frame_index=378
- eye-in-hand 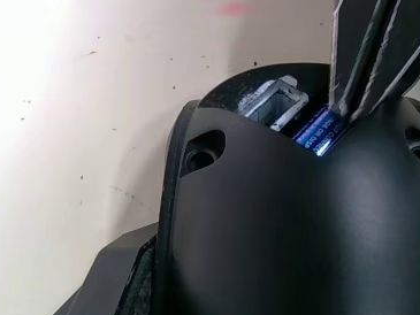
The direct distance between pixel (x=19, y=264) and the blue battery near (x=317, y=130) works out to 0.073 meters.
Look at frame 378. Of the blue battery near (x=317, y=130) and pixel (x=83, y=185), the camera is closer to the blue battery near (x=317, y=130).
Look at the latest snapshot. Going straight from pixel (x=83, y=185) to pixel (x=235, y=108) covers 0.044 meters.
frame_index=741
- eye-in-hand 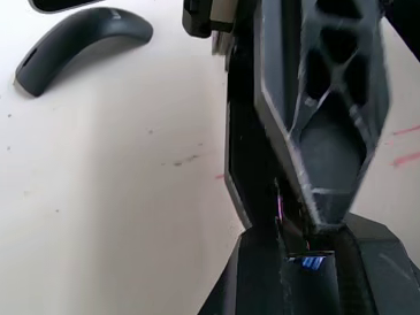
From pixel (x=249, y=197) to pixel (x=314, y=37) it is 0.060 meters.
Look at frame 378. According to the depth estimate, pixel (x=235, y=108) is 0.096 meters from the camera.
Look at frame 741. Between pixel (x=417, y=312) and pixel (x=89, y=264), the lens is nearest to pixel (x=417, y=312).
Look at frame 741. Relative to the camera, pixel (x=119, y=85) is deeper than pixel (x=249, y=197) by 0.211 meters.
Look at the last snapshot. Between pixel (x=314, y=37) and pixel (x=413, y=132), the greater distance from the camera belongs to pixel (x=413, y=132).
